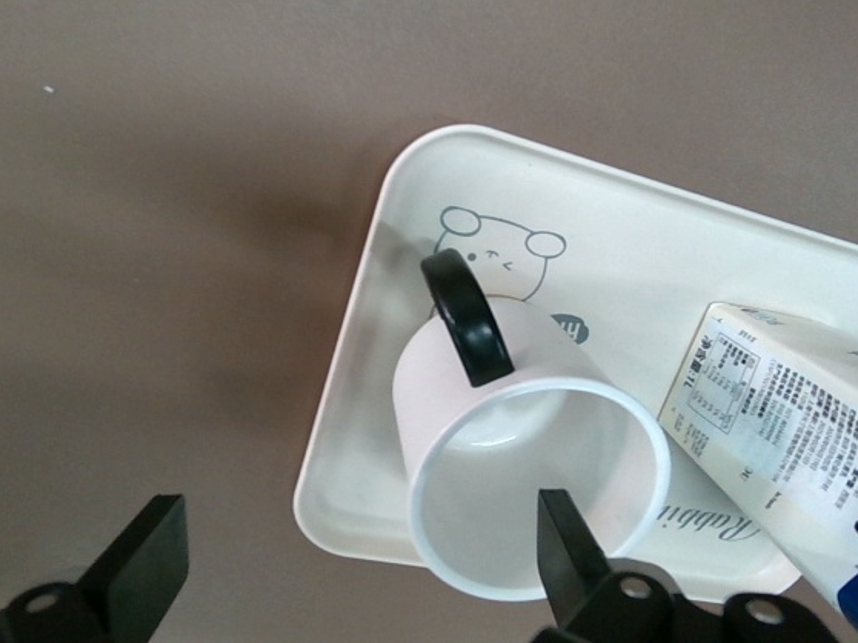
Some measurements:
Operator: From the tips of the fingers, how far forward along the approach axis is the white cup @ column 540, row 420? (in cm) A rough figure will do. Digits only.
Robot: 13
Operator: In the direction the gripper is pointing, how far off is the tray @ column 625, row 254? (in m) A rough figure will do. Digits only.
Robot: 0.12
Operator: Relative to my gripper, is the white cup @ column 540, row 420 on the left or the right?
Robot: right
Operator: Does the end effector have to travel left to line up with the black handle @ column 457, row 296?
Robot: no
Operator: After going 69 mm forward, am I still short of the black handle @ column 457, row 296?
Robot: no
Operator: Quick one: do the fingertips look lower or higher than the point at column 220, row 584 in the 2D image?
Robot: higher
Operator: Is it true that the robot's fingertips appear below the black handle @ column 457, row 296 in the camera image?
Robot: yes
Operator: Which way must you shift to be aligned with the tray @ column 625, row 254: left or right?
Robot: right
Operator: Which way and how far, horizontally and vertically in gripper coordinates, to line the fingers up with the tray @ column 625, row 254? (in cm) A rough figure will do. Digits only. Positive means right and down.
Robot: 11, -6
